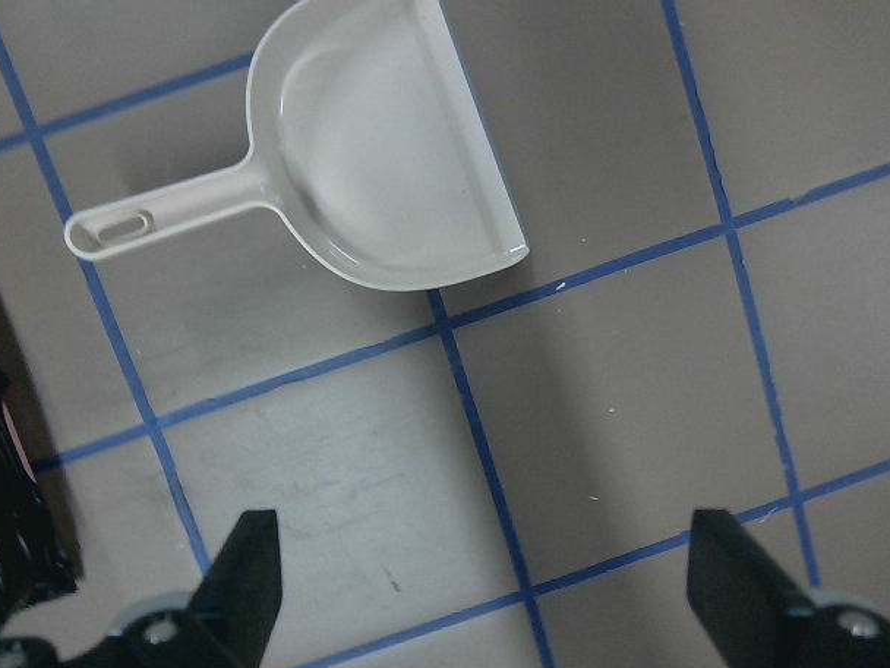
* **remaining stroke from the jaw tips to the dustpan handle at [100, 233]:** 0.28 metres
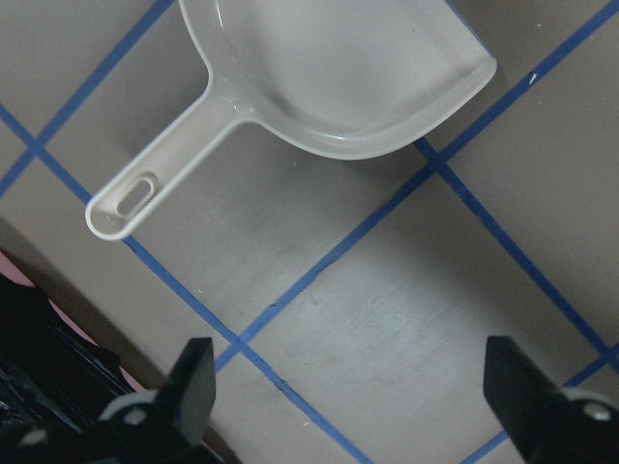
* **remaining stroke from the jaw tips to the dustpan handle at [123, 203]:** 0.16 metres
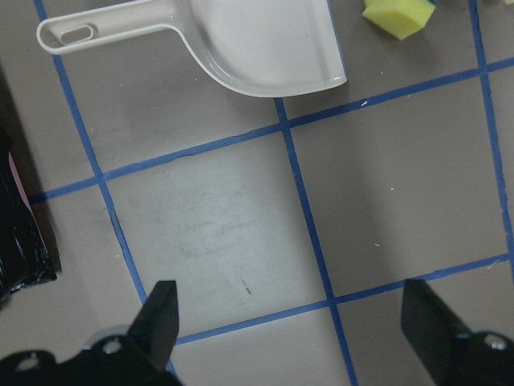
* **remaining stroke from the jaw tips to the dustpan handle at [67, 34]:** 0.24 metres
